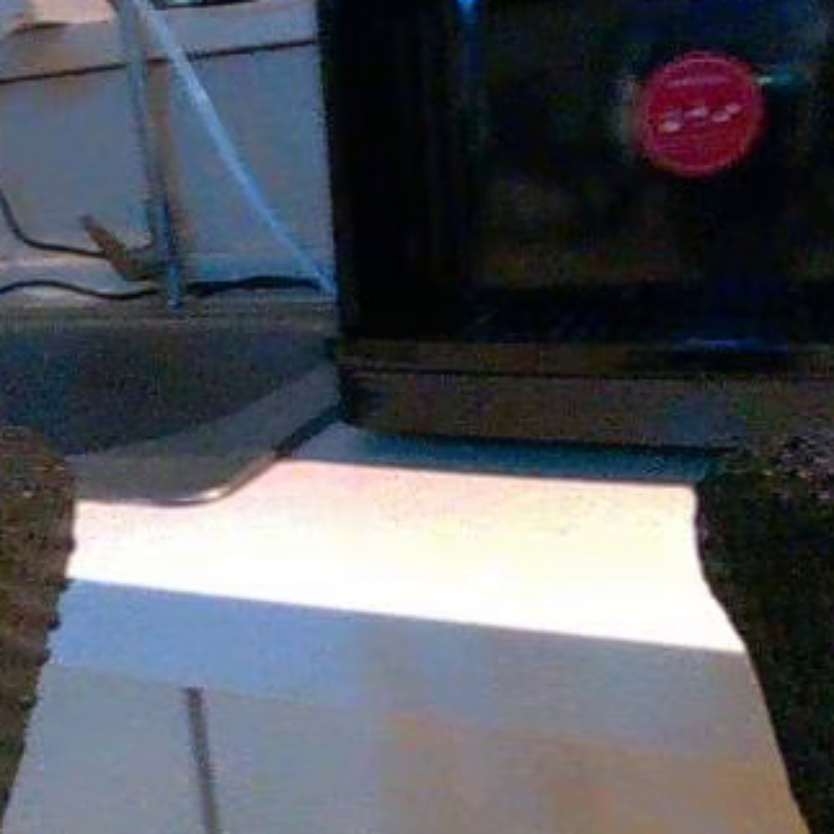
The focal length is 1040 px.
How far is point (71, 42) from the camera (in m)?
0.852
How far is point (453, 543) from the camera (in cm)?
35.1
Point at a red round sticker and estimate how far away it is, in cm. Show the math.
Location: (703, 109)
Endpoints: (631, 113), (765, 113)
Size in pixels = 765 - 631 = 134 px
Real size ~ 5.0 cm
Depth = focal length * real size / size in pixels = 1040 * 5.0 / 134 = 38.8 cm
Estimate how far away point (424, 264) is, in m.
0.448
